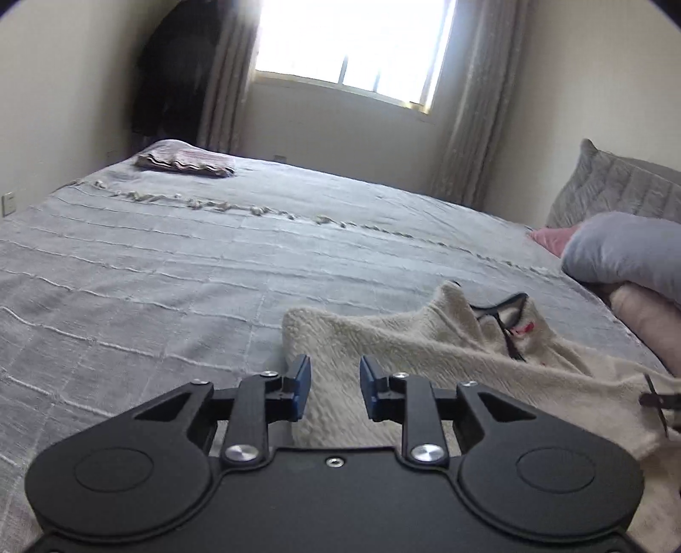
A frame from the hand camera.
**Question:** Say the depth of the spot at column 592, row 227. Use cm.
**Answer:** 81.8

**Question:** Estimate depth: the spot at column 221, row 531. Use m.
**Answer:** 0.038

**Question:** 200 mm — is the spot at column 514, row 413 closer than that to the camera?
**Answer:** yes

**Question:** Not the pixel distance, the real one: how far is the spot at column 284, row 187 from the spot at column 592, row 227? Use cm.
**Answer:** 105.2

